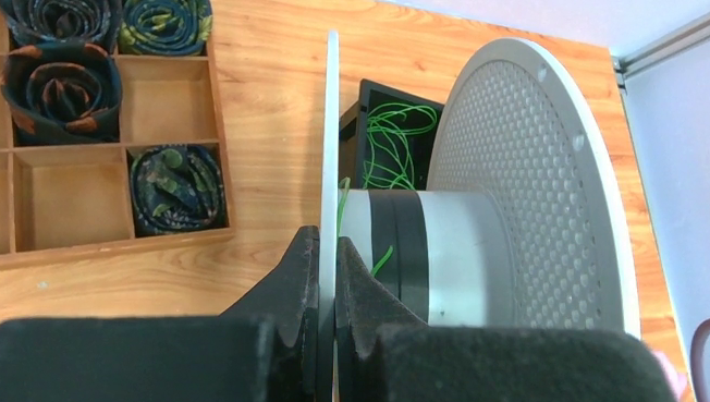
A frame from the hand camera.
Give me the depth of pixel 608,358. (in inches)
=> It's 1.4 in away.
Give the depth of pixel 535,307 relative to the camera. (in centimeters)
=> Roughly 13.7 cm from the viewpoint.
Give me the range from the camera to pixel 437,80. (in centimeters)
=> Roughly 63.1 cm from the viewpoint.
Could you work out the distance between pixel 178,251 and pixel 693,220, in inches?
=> My estimate is 31.1 in.
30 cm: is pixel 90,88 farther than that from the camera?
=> yes
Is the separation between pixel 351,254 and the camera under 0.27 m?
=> yes
